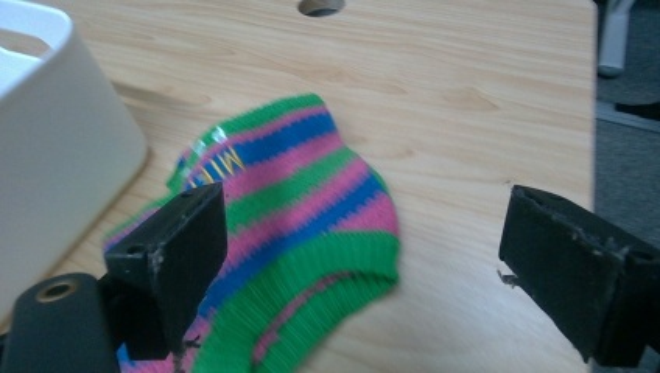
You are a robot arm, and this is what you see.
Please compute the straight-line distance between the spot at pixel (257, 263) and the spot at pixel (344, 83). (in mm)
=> 171 millimeters.
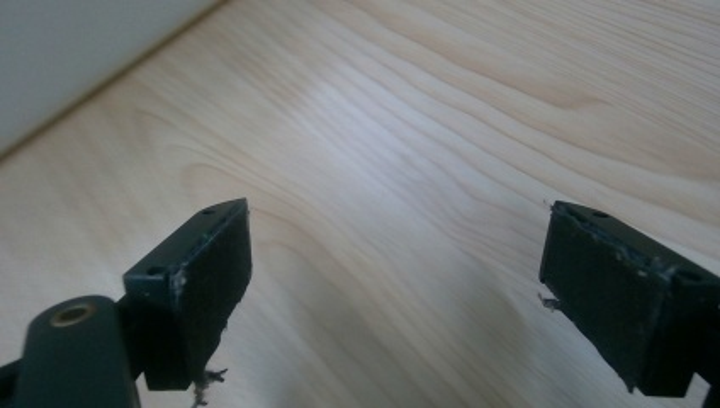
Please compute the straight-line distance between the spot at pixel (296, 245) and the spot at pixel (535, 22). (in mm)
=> 147 millimeters.
